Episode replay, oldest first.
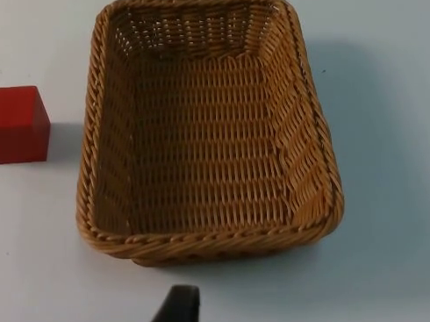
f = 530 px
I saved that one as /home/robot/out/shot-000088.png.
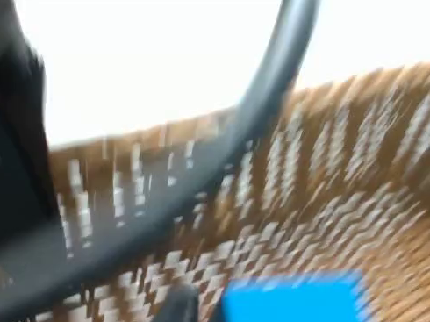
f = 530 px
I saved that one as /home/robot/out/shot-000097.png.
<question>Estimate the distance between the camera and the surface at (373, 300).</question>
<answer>35.9 cm</answer>
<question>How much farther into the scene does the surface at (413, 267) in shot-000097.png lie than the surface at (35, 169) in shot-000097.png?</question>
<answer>19.3 cm</answer>
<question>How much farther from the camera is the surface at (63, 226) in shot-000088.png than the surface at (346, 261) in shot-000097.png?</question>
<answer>9.3 cm</answer>
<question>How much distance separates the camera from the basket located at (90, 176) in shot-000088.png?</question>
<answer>42.0 cm</answer>
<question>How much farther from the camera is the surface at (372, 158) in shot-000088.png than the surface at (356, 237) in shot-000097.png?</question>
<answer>12.6 cm</answer>
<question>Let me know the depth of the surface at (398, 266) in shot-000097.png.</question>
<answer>37.9 cm</answer>
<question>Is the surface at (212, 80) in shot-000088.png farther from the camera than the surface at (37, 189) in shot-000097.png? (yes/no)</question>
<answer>yes</answer>
